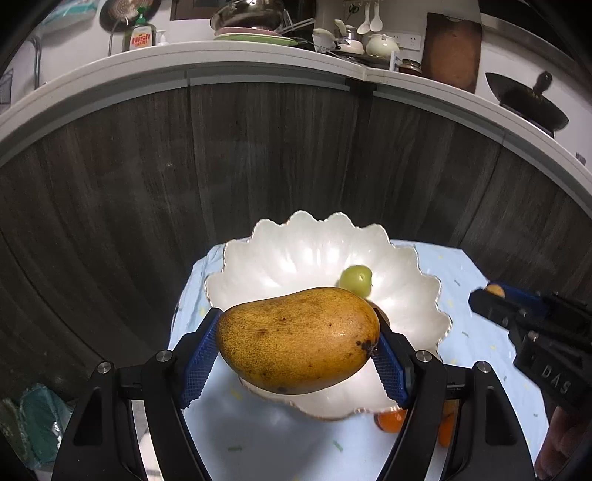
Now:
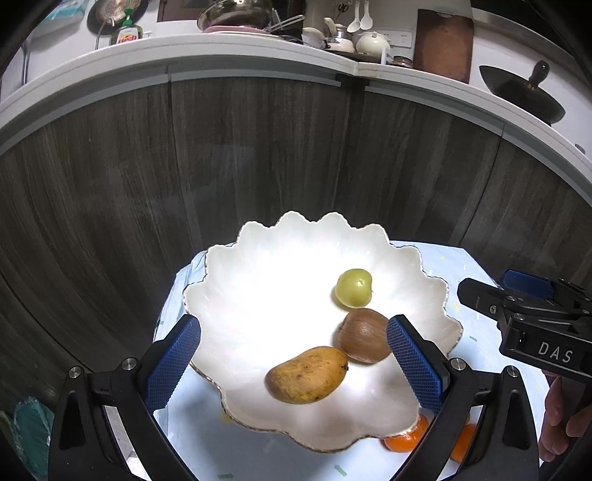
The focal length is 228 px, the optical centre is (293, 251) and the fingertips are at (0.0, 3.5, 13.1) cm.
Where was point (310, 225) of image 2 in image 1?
[318, 224]
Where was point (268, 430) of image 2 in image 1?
[277, 400]
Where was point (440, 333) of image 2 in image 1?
[429, 325]
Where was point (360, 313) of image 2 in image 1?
[361, 304]
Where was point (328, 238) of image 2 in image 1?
[333, 236]
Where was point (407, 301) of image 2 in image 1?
[403, 295]
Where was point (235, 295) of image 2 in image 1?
[249, 286]
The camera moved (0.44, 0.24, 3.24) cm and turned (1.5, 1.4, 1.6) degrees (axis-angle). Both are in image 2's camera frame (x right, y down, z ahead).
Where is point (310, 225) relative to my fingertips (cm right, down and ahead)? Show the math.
In image 1: (318, 224)
Lens distortion: small
Corrected for the turn = (318, 224) rotated by (-1.5, -1.4, -1.6) degrees = (312, 229)
Shift in y = 229 - 225 = 4 px, too small to triangulate
Estimated depth ≈ 31.4 cm
Right of the camera = (x - centre x) * depth / focal length = (310 - 293) * 31.4 / 228 = 2.3 cm
Down from the camera = (y - centre y) * depth / focal length = (225 - 251) * 31.4 / 228 = -3.6 cm
From the fingertips = (right, down, depth) - fingertips = (2.3, -3.6, 31.4) - (0.0, 3.5, 13.1) = (2.3, -7.1, 18.3) cm
Between the fingers? no
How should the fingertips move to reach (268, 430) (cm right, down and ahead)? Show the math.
In image 1: (277, 400)
Lens distortion: too large to triangulate
Estimated depth ≈ 11.9 cm
Right of the camera ≈ -1.7 cm
Down from the camera ≈ 12.1 cm
From the fingertips = (right, down, depth) - fingertips = (-1.7, 12.1, 11.9) - (0.0, 3.5, 13.1) = (-1.7, 8.6, -1.2) cm
Between the fingers? no
